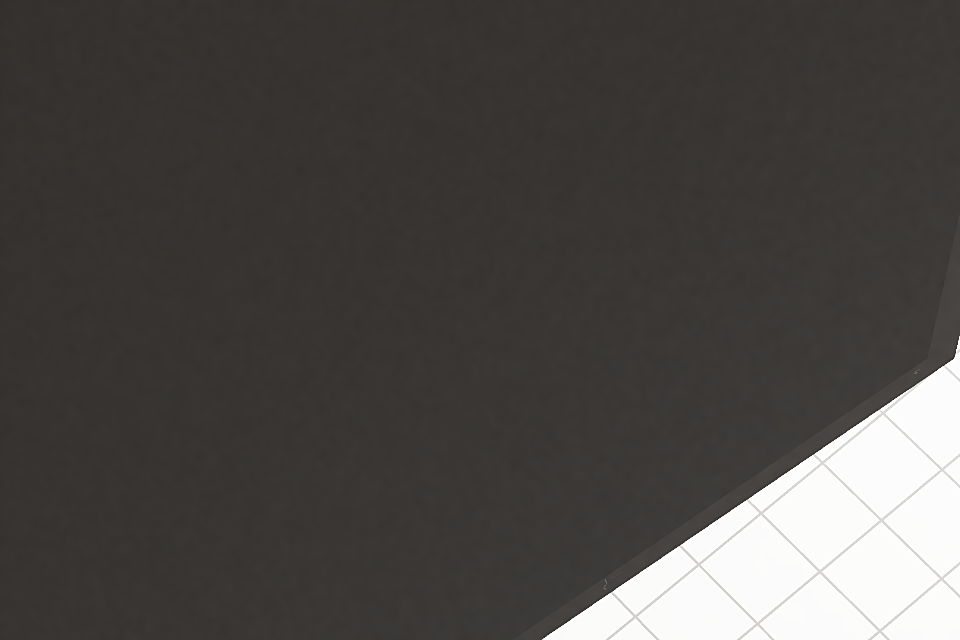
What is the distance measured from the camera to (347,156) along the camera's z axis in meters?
0.456

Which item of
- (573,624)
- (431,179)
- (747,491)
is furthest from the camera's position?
(573,624)

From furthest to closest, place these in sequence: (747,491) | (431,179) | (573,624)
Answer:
(573,624) > (747,491) > (431,179)

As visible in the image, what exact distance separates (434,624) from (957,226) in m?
0.122

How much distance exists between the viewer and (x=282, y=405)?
502 mm

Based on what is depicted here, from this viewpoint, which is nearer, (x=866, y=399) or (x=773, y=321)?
(x=773, y=321)

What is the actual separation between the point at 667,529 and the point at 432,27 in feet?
0.738

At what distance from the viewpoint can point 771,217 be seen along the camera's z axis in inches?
22.25

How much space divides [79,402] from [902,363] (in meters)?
0.245

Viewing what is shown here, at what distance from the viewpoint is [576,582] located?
25.22 inches

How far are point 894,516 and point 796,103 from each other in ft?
0.927

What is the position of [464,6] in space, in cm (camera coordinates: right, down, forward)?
(-0.2, -4.1, 44.5)

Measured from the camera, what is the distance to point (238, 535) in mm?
527

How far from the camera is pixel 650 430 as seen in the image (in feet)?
1.984

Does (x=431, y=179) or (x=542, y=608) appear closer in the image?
(x=431, y=179)

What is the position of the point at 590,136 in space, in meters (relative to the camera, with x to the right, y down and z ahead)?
(0.016, -0.027, 0.498)

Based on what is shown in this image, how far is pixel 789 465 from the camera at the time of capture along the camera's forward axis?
0.668 meters

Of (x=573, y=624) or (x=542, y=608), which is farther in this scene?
(x=573, y=624)

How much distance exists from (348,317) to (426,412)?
0.047 meters

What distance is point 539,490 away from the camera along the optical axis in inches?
23.34

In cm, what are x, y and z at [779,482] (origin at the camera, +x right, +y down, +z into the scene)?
(7.2, 3.9, 80.7)

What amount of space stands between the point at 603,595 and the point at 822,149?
13.4 centimetres

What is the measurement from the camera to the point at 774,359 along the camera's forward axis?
617mm
